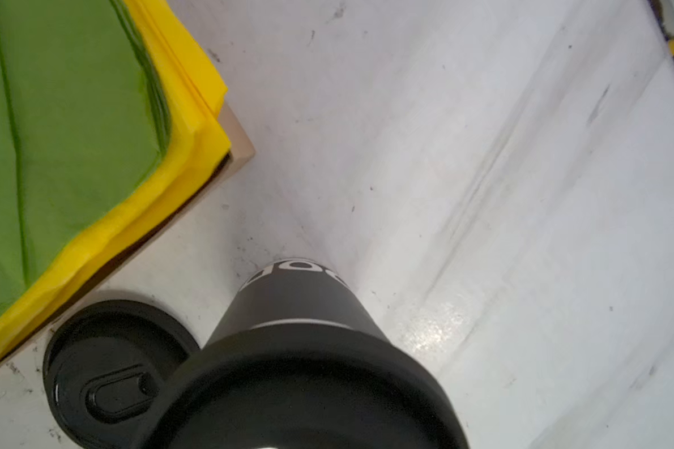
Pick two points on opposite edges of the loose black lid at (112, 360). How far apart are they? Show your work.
Actual size ≈ 8.2 cm
Opposite edges: (65, 432), (150, 305)
Size in pixels = √((150 − 65)² + (432 − 305)²) = 153 px
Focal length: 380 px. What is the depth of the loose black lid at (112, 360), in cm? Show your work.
Depth = focal length × actual size / size in pixels = 380 × 8.2 / 153 = 20.4 cm
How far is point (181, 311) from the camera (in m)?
0.205
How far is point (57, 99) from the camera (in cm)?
13.0
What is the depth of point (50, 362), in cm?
20.4
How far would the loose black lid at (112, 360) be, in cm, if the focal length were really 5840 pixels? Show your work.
Depth = focal length × actual size / size in pixels = 5840 × 8.2 / 153 = 313.0 cm
